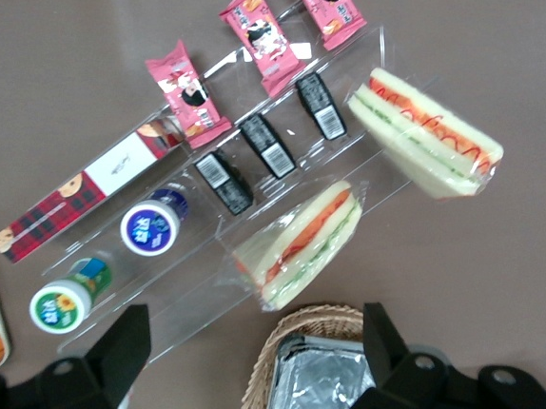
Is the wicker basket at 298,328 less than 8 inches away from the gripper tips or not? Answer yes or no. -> no
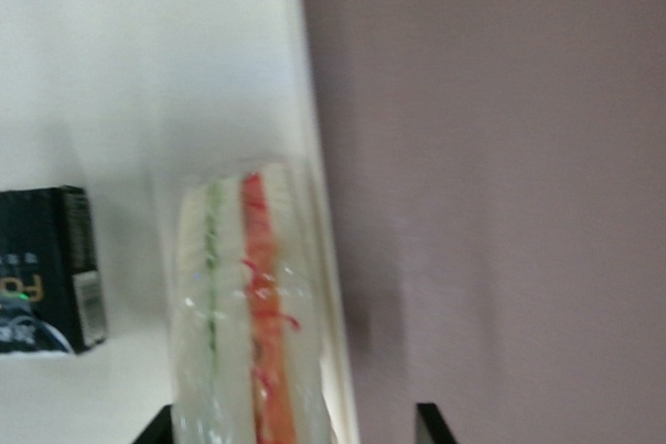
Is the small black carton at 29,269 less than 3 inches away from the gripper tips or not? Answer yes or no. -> no
